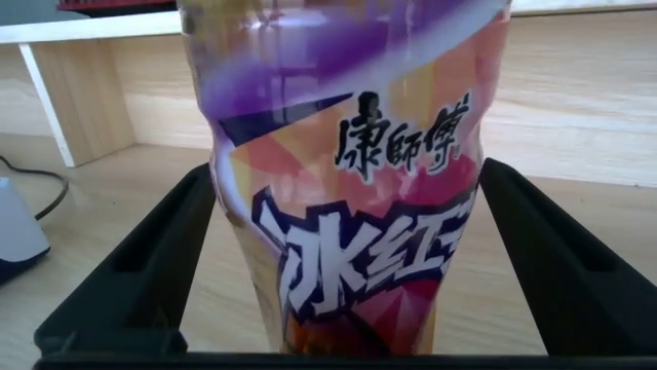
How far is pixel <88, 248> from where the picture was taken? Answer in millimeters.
Pixel <88, 248> appears at a camera distance of 283 millimeters.
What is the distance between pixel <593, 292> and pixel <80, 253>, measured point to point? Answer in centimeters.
As the crow flies, pixel <593, 292> to pixel <80, 253> is 33.5 centimeters.
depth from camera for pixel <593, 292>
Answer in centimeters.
Looking through the camera, pixel <593, 292> is about 7.0 centimeters away.
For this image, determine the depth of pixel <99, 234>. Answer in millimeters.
Seen from the camera, pixel <99, 234> lies at a depth of 300 millimeters.
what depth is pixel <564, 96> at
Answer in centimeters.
In camera coordinates, pixel <564, 96> has a depth of 33.8 centimeters.
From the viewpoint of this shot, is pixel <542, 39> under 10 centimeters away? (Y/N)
N
